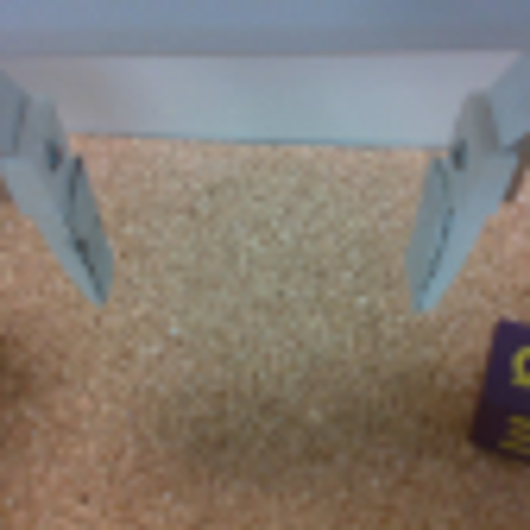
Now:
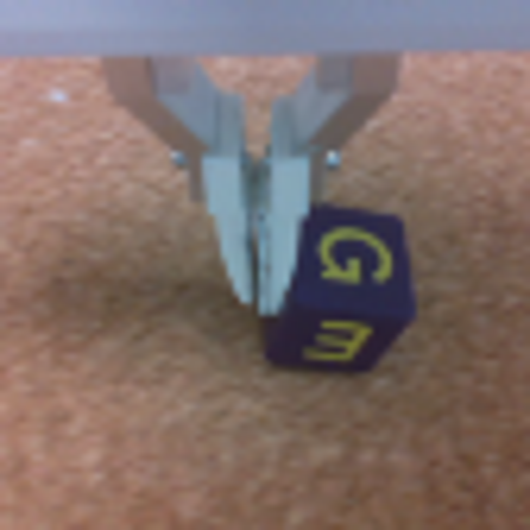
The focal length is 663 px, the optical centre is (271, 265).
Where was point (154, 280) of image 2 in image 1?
out of view
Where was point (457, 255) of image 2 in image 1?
out of view
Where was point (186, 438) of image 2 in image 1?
out of view
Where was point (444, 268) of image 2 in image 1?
out of view
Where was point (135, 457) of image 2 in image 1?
out of view
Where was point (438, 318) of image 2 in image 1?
out of view
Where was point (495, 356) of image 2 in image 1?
out of view
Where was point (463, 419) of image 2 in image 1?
out of view
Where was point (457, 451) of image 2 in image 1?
out of view
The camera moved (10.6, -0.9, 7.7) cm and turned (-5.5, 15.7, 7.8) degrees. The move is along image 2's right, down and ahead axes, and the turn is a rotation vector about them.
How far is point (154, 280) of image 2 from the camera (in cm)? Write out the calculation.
Same point in image 1: out of view, so can't triangulate
Depth: about 21.0 cm
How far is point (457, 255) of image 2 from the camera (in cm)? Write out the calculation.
Same point in image 1: out of view, so can't triangulate
Depth: about 22.5 cm
